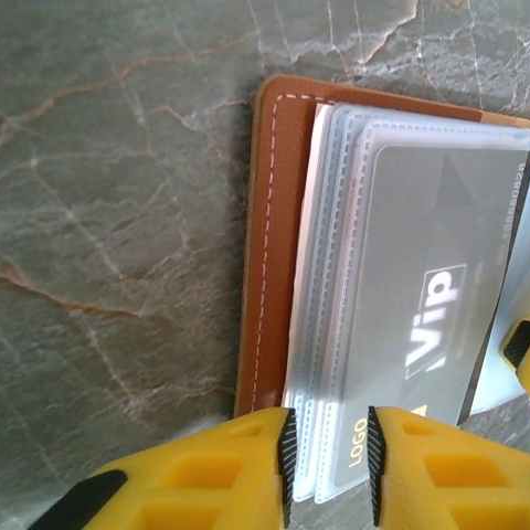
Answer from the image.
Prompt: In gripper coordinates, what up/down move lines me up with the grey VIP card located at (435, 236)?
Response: 35 millimeters up.

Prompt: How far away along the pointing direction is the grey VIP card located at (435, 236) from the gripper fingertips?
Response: Around 24 millimeters.

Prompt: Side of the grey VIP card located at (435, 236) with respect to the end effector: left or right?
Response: Right.

